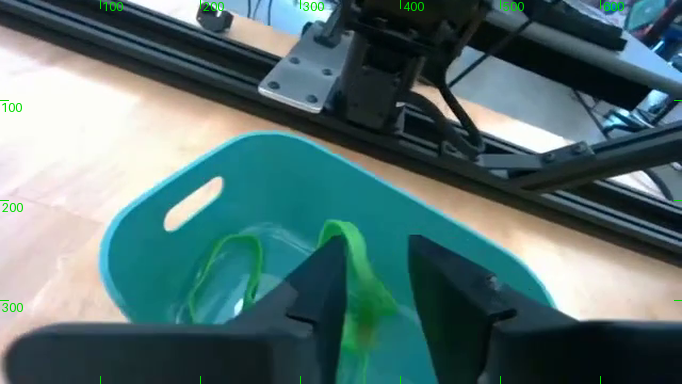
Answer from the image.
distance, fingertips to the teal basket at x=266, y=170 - 8.3 cm
